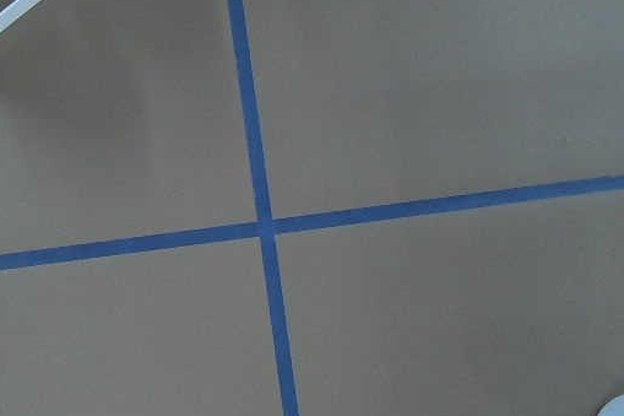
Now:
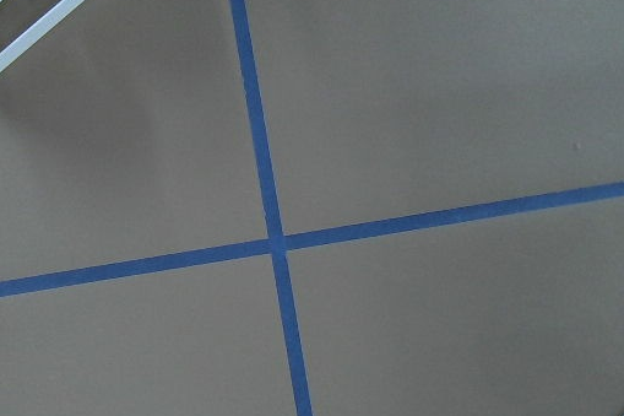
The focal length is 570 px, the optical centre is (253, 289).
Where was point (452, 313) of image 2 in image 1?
[439, 302]
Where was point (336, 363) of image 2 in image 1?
[322, 349]
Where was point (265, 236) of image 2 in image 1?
[254, 219]
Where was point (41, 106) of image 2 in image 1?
[28, 78]
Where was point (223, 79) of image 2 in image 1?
[216, 58]
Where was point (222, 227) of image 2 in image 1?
[211, 209]
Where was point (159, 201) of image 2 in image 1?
[148, 180]
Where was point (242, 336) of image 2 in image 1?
[228, 319]
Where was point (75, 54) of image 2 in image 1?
[65, 27]
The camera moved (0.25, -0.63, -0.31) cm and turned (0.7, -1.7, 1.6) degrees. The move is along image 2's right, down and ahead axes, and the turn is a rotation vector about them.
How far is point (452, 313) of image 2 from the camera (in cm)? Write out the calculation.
In image 1: (439, 302)
Lens distortion: small
With the camera's turn undone = (439, 302) rotated by (-0.7, 1.7, -1.6) degrees = (458, 304)
Disparity in y = 304 - 313 = -9 px, too small to triangulate
Depth by eye ≈ 37.3 cm
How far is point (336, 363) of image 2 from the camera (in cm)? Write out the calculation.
In image 1: (322, 349)
Lens distortion: small
With the camera's turn undone = (322, 349) rotated by (-0.7, 1.7, -1.6) degrees = (341, 354)
Disparity in y = 354 - 363 = -9 px, too small to triangulate
Depth by eye ≈ 37.2 cm
